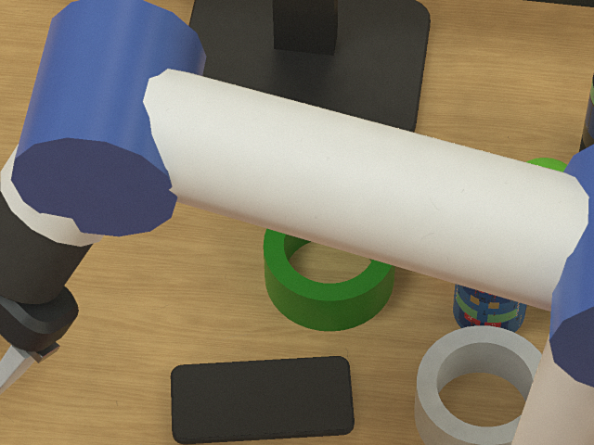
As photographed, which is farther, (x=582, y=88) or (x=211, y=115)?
(x=582, y=88)

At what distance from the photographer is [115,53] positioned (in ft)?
3.44

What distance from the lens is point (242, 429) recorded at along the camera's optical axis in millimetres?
1519

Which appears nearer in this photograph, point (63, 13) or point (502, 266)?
point (502, 266)

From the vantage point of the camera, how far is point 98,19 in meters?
1.06

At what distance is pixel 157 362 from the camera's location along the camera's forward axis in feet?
5.13

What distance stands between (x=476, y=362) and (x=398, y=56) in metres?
0.33

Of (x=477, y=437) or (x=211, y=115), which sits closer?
(x=211, y=115)

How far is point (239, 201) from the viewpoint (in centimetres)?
102.3

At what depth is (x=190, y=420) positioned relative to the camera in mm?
1524

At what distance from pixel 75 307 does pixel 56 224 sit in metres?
0.09

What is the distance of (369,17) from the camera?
175.7cm

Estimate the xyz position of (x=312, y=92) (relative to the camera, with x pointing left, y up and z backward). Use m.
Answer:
(-0.014, 0.117, -1.708)

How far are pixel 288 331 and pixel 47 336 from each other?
0.47m

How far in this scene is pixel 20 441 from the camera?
152.5 cm

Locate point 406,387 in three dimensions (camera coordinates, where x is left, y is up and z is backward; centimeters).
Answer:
(-8.9, -13.5, -154.8)

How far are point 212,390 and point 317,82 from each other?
1.071ft
